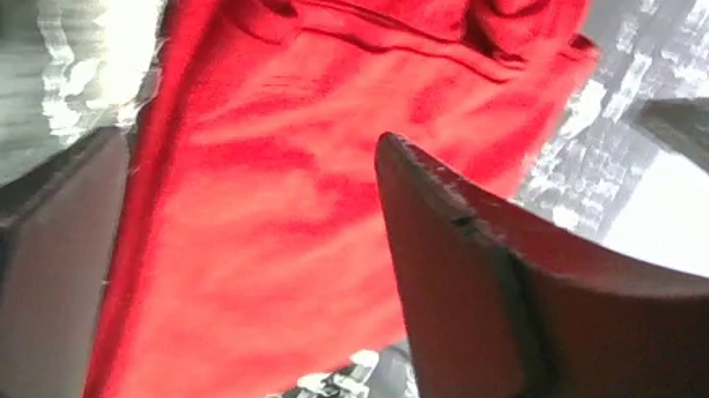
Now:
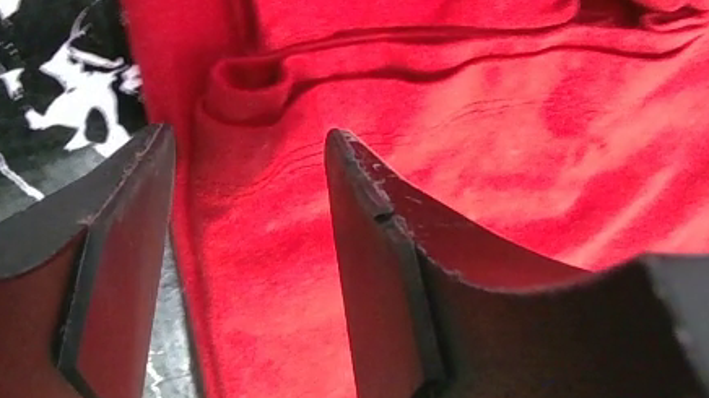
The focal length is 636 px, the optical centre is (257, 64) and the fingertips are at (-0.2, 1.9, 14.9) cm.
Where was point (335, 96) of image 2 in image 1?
[309, 44]
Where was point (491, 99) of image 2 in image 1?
[391, 81]
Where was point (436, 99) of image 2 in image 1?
[365, 69]
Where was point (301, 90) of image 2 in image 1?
[296, 31]
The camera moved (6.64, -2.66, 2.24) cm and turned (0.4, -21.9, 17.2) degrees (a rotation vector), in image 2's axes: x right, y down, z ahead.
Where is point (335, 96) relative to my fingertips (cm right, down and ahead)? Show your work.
In image 1: (309, 44)
Lens distortion: small
Corrected for the turn = (309, 44) rotated by (-0.4, 21.9, -17.2) degrees = (562, -9)
Shift in x = 562 - 335 = 227 px
Pixels from centre = 562 - 257 = 305 px
Depth = (focal length * move right - pixels from centre * move ahead) / shift = (636 * 6.64 - 305 * 2.24) / 227 = (4223.04 - 683.2) / 227 = 3539.84 / 227 = 15.6 cm
Right of the camera = (x - centre x) * depth / focal length = (335 - 257) * 15.6 / 636 = 1.9 cm
Down from the camera = (y - centre y) * depth / focal length = (96 - 64) * 15.6 / 636 = 0.8 cm
From the fingertips = (right, down, depth) - fingertips = (1.9, 0.8, 15.6) - (-0.2, 1.9, 14.9) = (2.1, -1.1, 0.7) cm
Between the fingers? maybe
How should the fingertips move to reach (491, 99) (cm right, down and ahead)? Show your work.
In image 1: (391, 81)
Lens distortion: small
Corrected for the turn = (391, 81) rotated by (-0.4, 21.9, -17.2) degrees = (678, 0)
Shift in x = 678 - 491 = 187 px
Pixels from centre = 678 - 257 = 421 px
Depth = (focal length * move right - pixels from centre * move ahead) / shift = (636 * 6.64 - 421 * 2.24) / 187 = (4223.04 - 943.04) / 187 = 3280 / 187 = 17.5 cm
Right of the camera = (x - centre x) * depth / focal length = (491 - 257) * 17.5 / 636 = 6.4 cm
Down from the camera = (y - centre y) * depth / focal length = (99 - 64) * 17.5 / 636 = 1.0 cm
From the fingertips = (right, down, depth) - fingertips = (6.4, 1.0, 17.5) - (-0.2, 1.9, 14.9) = (6.6, -0.9, 2.6) cm
Between the fingers? no
